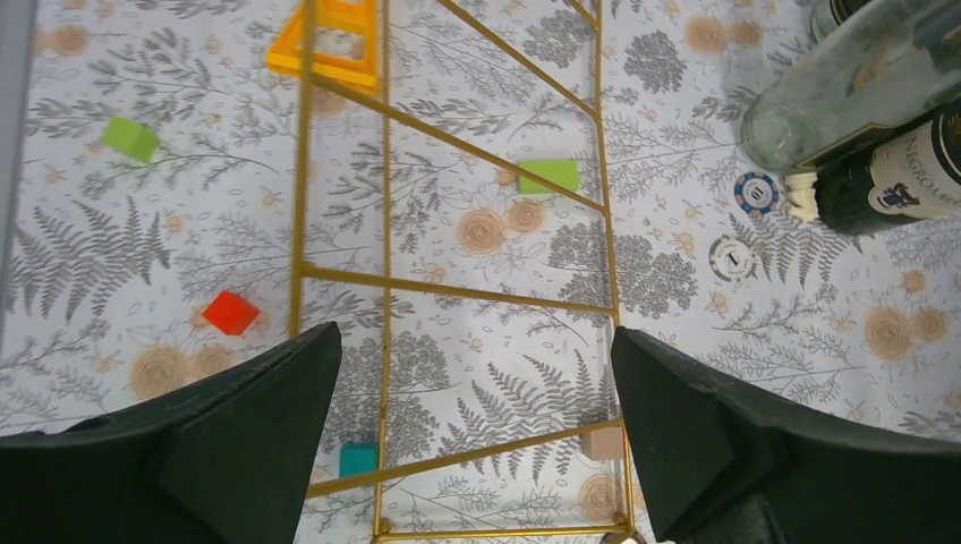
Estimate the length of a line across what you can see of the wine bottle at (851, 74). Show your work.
Physical size: about 8.2 cm
Edge pixels: (825, 40), (896, 132)
Size in the image = sqrt((896 - 825)^2 + (132 - 40)^2) = 116 px
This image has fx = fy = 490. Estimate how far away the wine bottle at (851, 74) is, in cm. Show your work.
Distance from the camera = focal length * physical size / size in the image = 490 * 8.2 / 116 = 34.6 cm
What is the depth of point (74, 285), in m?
0.387
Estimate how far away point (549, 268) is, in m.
0.413
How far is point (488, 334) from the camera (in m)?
0.401
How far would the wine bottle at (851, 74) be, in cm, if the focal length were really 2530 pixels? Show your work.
Distance from the camera = focal length * physical size / size in the image = 2530 * 8.2 / 116 = 178.8 cm
